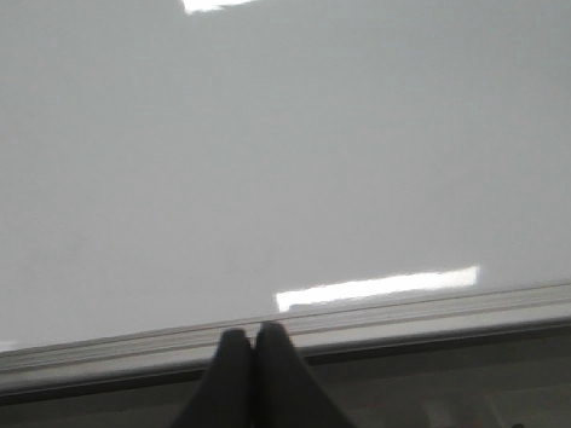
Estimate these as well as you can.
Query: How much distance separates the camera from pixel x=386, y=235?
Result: 29.3 cm
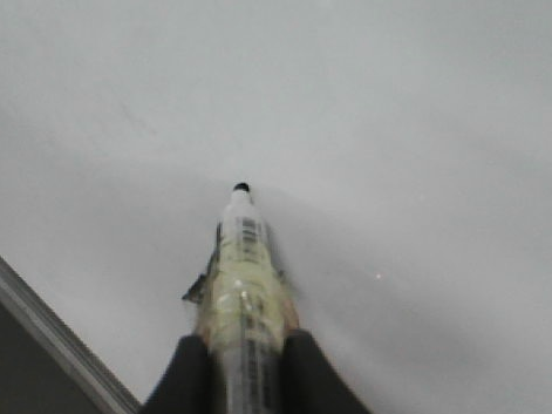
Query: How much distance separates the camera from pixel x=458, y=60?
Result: 14.2 cm
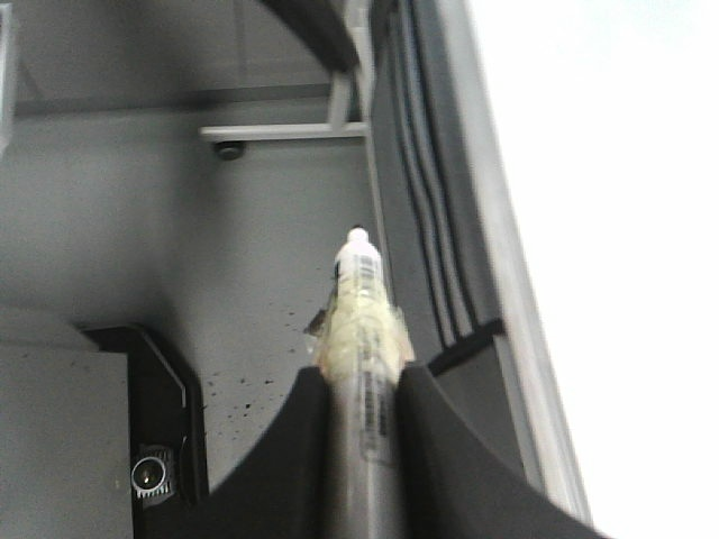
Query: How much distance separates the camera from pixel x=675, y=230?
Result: 24.7 cm
